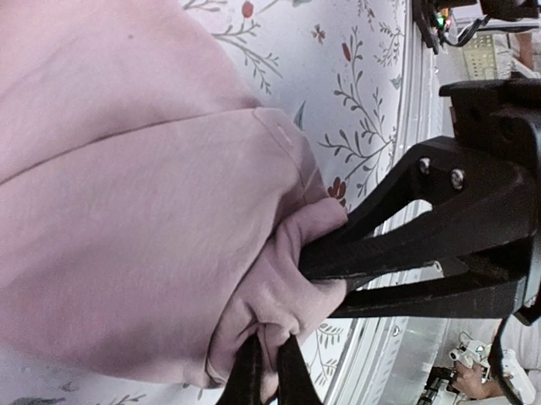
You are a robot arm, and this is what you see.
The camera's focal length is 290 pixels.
Estimate the distance from the camera to point (172, 137). [cm]

6.9 centimeters

How far are point (427, 83) and point (439, 33) from each other, in cm?

10.8 centimeters

Range to point (427, 83), in cm?

25.1 centimeters

What distance is there between point (450, 54) and point (407, 50), in cm?

25.3 centimeters

Measure how far point (172, 137) and point (352, 164) are from each other. [cm]

10.6 centimeters

what is distance of point (439, 33) to the camera
[cm]

27.9 centimeters

Is point (407, 50) more distant from the camera than 40 centimeters? (Y/N)

N

